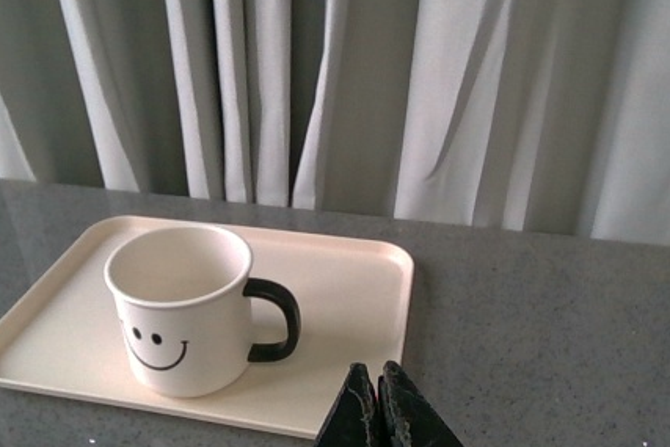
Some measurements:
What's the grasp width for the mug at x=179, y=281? 0.104 meters.
